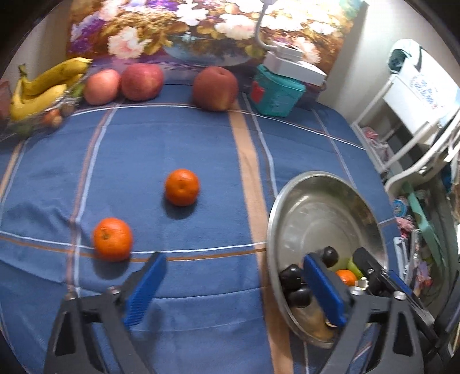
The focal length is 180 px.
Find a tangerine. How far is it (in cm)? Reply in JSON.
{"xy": [182, 183], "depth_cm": 16.1}
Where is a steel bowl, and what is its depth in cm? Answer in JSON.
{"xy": [316, 212], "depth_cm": 23.0}
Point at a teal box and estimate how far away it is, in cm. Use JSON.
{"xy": [275, 94], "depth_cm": 25.8}
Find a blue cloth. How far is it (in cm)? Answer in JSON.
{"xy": [107, 164], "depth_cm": 17.2}
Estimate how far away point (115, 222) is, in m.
0.128
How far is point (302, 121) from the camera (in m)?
0.336
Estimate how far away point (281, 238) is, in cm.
19.4
